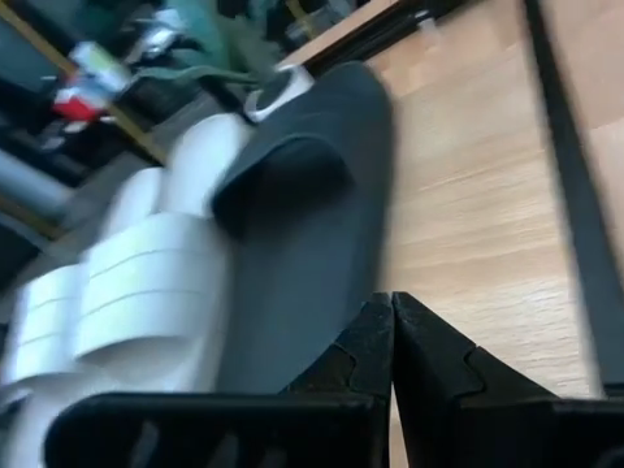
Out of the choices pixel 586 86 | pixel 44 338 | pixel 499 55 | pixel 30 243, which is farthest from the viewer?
pixel 30 243

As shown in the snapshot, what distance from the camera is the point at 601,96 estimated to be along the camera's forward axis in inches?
13.29

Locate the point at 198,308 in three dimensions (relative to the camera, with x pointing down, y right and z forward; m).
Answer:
(0.041, -0.061, 0.235)

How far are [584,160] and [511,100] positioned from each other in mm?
115

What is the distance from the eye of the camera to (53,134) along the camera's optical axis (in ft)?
8.523

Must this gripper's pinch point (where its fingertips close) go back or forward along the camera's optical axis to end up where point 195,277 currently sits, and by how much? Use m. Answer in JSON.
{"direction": "forward", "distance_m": 0.133}

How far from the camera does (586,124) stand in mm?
335

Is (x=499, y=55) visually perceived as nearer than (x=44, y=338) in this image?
No

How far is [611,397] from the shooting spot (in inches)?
9.13

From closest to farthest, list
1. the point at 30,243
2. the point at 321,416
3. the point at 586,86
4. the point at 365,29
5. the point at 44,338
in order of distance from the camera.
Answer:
the point at 321,416 → the point at 44,338 → the point at 586,86 → the point at 365,29 → the point at 30,243

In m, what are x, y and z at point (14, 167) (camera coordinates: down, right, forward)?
(-0.645, -2.851, 4.341)

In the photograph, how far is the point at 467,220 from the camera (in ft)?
1.205

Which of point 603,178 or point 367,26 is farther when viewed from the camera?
point 367,26

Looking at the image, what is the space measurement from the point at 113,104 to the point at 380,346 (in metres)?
2.622

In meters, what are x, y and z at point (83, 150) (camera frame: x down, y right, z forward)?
(-0.824, -2.228, 4.364)

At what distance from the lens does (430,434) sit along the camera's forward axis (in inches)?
2.76

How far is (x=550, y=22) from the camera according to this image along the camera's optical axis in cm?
42.2

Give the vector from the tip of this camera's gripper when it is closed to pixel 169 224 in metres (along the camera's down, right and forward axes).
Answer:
(-0.026, -0.100, 0.137)

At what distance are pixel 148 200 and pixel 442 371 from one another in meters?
0.352

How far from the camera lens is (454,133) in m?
0.435

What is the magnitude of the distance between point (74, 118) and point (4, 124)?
223.4 cm

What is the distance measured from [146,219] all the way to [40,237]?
4.648 m

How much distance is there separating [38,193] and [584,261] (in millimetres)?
5154

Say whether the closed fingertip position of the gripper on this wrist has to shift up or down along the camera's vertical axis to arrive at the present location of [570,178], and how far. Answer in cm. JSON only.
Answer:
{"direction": "up", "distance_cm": 6.5}

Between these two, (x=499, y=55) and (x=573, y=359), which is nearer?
(x=573, y=359)

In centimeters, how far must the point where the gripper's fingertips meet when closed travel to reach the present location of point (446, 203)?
31.0

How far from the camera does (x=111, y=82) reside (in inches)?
89.03
